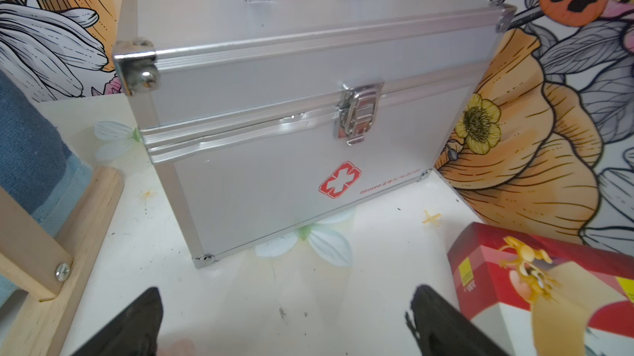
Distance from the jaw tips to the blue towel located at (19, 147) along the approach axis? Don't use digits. nine centimetres
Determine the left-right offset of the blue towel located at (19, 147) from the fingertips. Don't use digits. nineteen centimetres to the left
